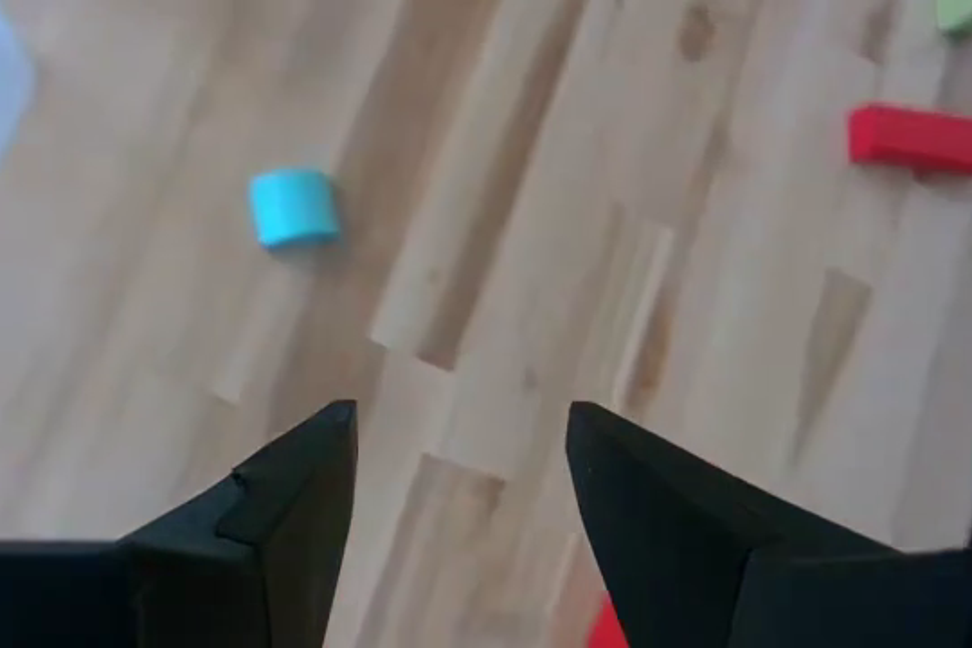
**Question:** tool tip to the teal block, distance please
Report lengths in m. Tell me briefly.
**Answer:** 0.178 m, roughly.

